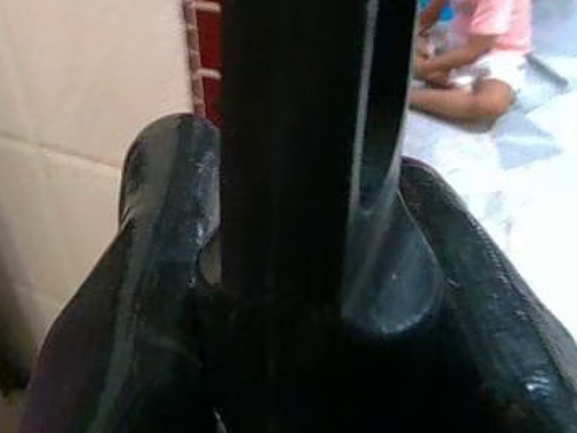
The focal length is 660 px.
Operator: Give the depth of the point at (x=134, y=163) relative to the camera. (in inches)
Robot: ~3.5 in
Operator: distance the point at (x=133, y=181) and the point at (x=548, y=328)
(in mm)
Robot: ~51 mm
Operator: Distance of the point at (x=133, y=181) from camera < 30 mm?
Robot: No
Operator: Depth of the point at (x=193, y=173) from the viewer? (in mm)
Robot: ~80 mm
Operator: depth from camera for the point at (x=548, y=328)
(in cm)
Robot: ~6.5 cm
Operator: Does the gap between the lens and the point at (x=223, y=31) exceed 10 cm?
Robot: No
